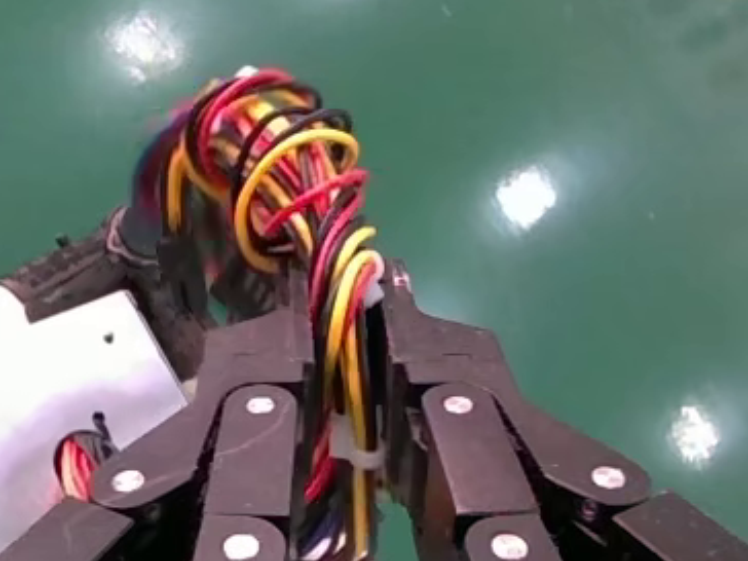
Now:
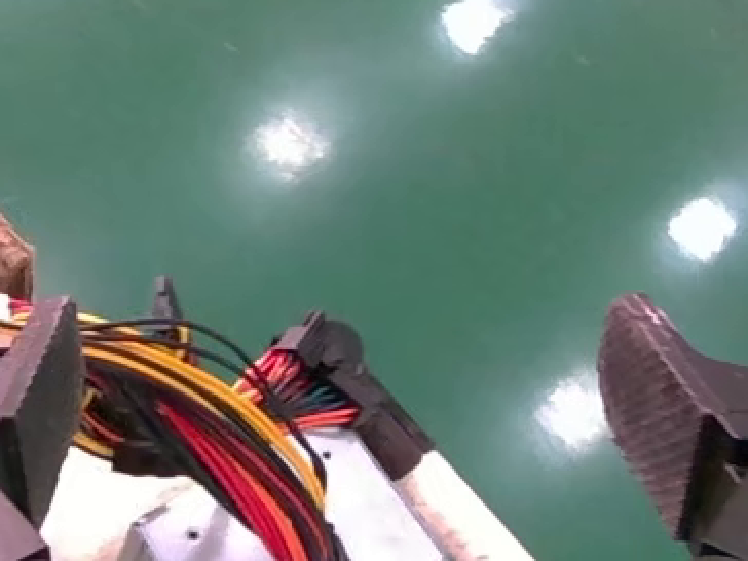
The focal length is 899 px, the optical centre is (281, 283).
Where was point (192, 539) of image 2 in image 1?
out of view
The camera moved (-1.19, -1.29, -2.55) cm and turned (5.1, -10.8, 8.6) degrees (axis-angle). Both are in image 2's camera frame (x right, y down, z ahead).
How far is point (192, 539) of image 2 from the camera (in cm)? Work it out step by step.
Same point in image 1: out of view, so can't triangulate
Depth ≈ 28.8 cm
